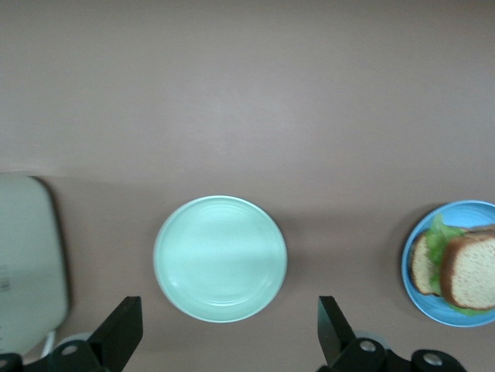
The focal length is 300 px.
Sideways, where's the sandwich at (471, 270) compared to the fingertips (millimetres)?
right 315 millimeters
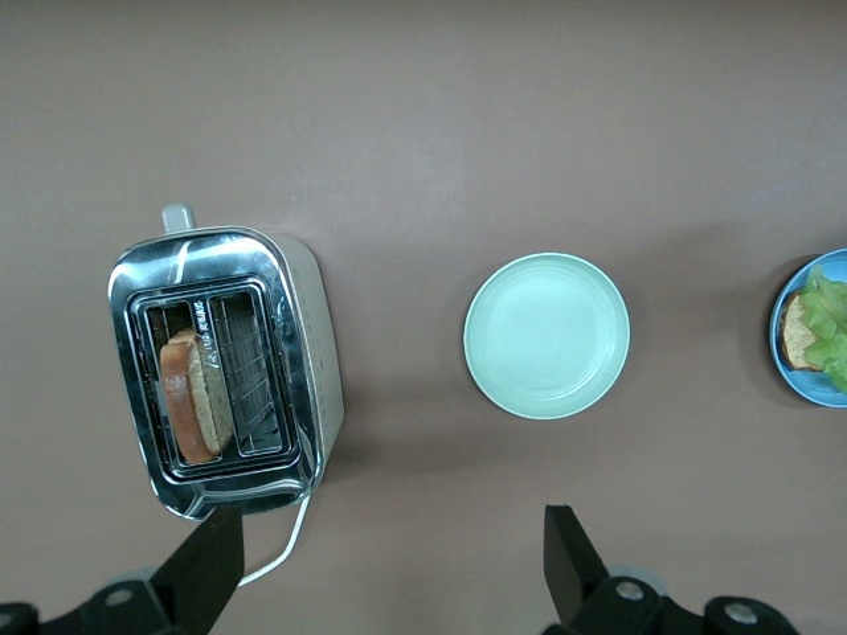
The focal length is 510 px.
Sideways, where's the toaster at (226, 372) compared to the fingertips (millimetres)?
left 163 millimeters
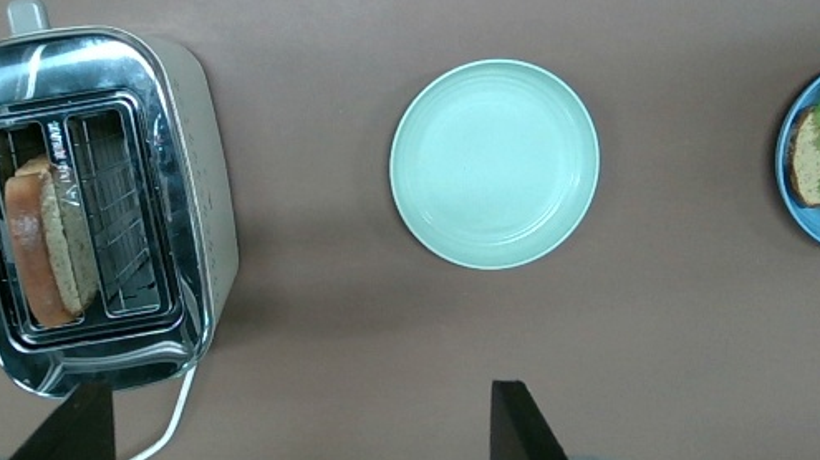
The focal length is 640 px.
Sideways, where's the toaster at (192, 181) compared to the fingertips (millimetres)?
left 93 millimeters
